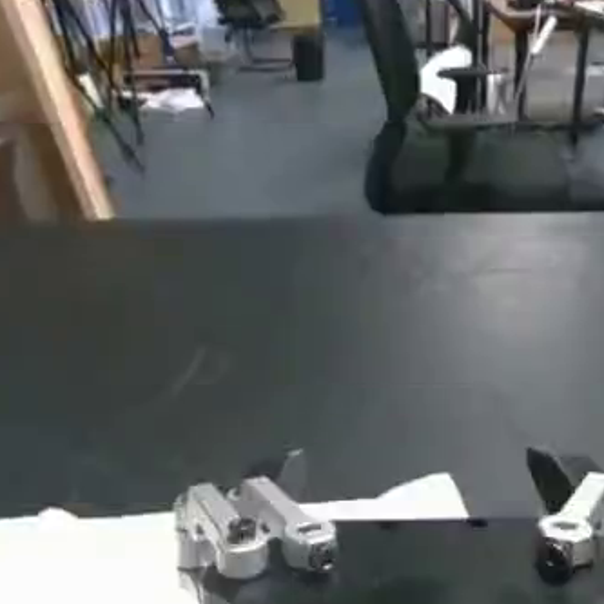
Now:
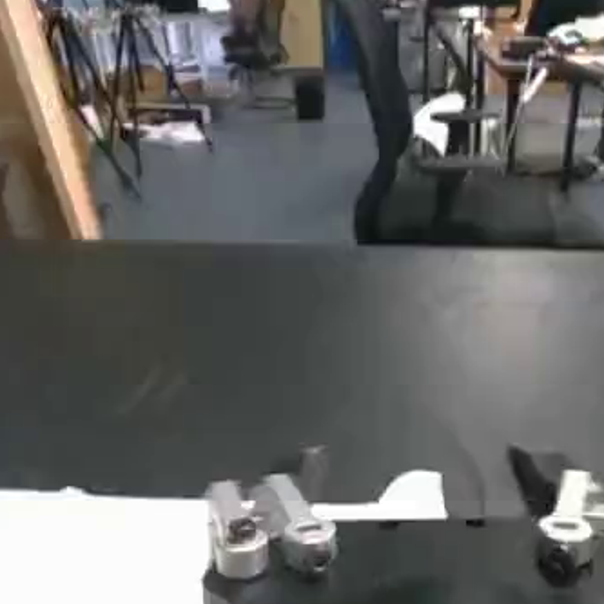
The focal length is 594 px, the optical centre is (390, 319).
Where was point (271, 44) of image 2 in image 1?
[266, 2]
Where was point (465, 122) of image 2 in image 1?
[472, 77]
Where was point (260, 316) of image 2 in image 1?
[295, 292]
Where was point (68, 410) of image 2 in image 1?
[115, 397]
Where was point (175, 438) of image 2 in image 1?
[226, 421]
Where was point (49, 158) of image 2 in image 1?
[56, 132]
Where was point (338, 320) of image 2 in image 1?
[375, 293]
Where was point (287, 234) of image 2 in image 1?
[294, 200]
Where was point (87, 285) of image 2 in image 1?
[117, 267]
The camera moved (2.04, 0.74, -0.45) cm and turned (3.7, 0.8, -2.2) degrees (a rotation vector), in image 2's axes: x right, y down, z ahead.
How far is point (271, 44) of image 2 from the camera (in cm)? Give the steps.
Match in image 1: (266, 2)
Lens distortion: small
With the camera's turn undone = (266, 2) rotated by (-3.7, -0.8, 2.2) degrees = (273, 44)
Disparity in x = 273 - 271 = 2 px, too small to triangulate
Depth by eye: about 610.7 cm
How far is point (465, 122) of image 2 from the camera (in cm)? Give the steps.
Match in image 1: (472, 77)
Lens distortion: small
With the camera's turn undone = (472, 77) rotated by (-3.7, -0.8, 2.2) degrees = (470, 124)
Disparity in x = 470 - 465 = 5 px, too small to triangulate
Depth by eye: about 186.5 cm
